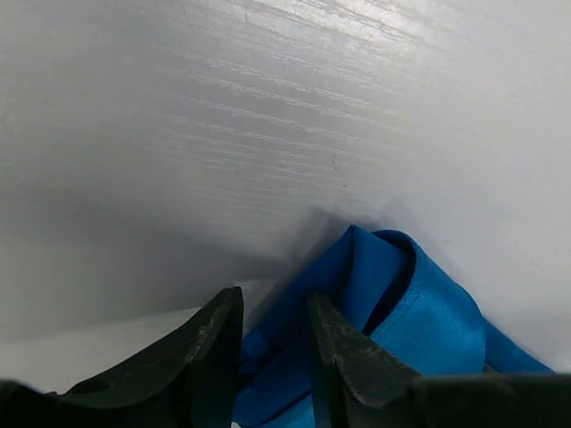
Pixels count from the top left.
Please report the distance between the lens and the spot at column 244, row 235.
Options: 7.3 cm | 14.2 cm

14.2 cm

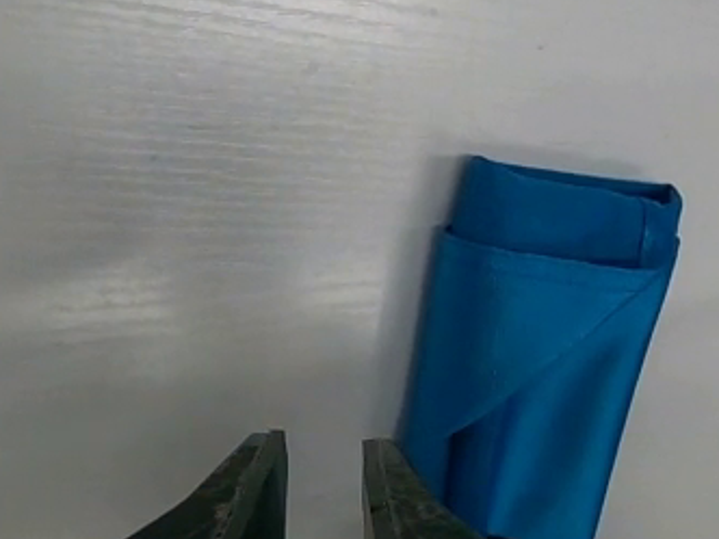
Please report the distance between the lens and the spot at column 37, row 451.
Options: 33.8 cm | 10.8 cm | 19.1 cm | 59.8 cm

19.1 cm

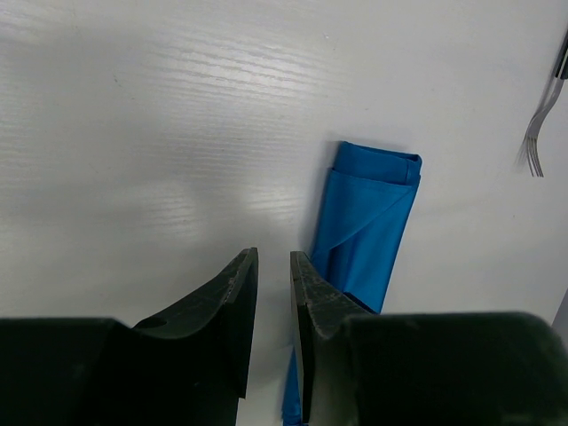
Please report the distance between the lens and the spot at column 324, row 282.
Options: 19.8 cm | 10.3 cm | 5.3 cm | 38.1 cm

10.3 cm

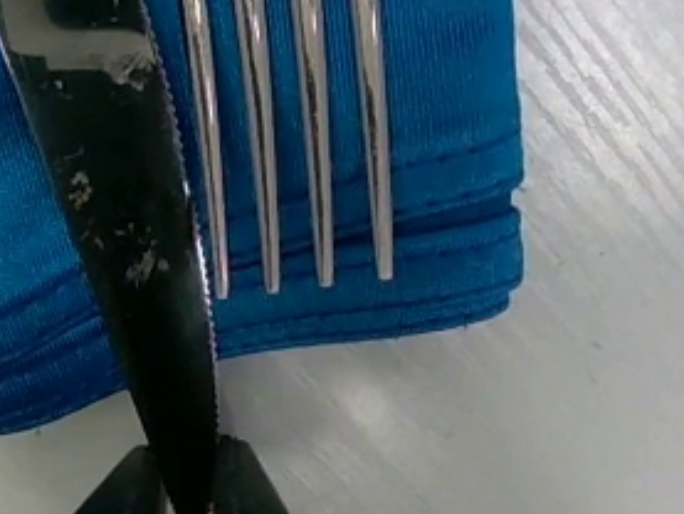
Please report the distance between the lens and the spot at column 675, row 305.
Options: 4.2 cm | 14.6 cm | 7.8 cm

14.6 cm

